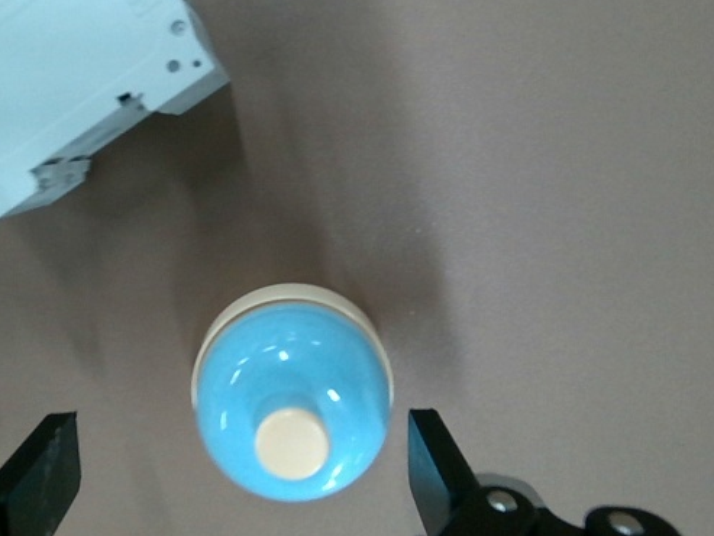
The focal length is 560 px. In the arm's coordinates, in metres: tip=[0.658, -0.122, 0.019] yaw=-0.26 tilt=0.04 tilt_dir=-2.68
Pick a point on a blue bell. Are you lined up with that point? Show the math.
Blue bell: pixel (291, 410)
Going straight down, the gripper lands at: (243, 420)
Gap right in the image ≈ 0.014 m
Gap up in the image ≈ 0.010 m
Image right, in the arm's axes = (cos(yaw), sin(yaw)) = (cos(-0.26), sin(-0.26)) = (0.966, -0.257)
Image up, in the arm's axes = (-sin(yaw), cos(yaw)) = (0.257, 0.966)
Move = gap right × image right + gap up × image up = 0.014 × (0.966, -0.257) + 0.010 × (0.257, 0.966) = (0.016, 0.006) m
New position = tip + move = (0.658, -0.122) + (0.016, 0.006) = (0.674, -0.116) m
Length of the move = √(0.016² + 0.006²) = 0.017 m
Lined up (within 0.02 m)? 0.017 < 0.02, so yes
